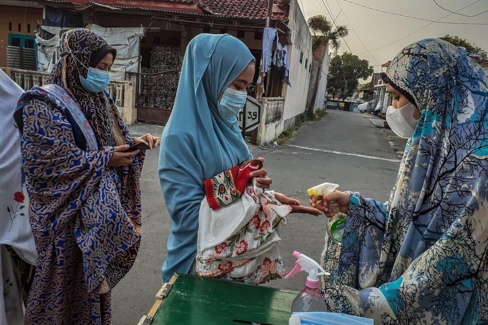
Judging by the image, how wide do you think the lace trimmed cloth at x=239, y=228 is, in feet? -> 0.8 ft.
What does the hand sanitizer bottle at x=333, y=208 measure lengthwise, in feet? -> 0.6 ft.
I want the one farther from the camera, the clear plastic bottle at x=311, y=285 or the face mask at x=94, y=79. -> The face mask.
what depth is the lace trimmed cloth at x=239, y=228 at
In feet, please. -> 4.4 ft.
